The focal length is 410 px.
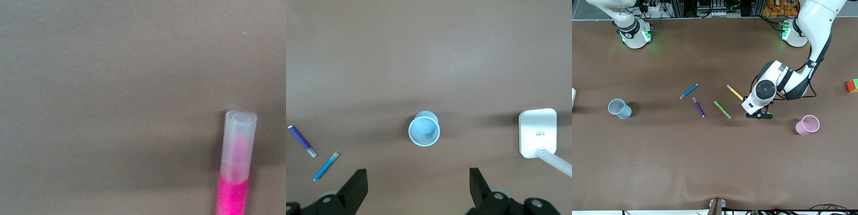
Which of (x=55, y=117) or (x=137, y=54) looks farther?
(x=55, y=117)

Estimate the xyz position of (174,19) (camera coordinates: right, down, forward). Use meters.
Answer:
(0.015, -0.041, 0.193)

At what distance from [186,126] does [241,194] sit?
0.156 ft

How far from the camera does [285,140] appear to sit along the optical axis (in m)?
0.206

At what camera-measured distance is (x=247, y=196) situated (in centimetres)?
22.6

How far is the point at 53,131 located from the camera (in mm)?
236

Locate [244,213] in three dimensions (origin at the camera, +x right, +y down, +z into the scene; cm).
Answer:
(5.8, 6.1, 23.1)

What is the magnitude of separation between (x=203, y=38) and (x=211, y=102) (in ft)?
0.110

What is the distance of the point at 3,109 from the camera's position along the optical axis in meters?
0.237

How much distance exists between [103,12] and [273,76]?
3.42 inches

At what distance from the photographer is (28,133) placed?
241 mm

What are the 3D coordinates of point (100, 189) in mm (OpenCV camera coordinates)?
(-24, 48, 247)

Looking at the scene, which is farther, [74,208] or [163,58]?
[74,208]

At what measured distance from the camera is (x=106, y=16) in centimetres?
20.1

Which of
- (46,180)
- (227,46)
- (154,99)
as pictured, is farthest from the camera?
(46,180)

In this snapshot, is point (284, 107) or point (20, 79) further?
point (20, 79)

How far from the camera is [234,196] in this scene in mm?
217

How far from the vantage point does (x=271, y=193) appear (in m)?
0.221

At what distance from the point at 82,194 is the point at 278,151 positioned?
116 mm

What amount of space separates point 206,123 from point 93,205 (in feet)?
0.292

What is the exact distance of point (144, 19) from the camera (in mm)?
197

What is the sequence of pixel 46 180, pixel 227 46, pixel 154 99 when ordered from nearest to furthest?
1. pixel 227 46
2. pixel 154 99
3. pixel 46 180
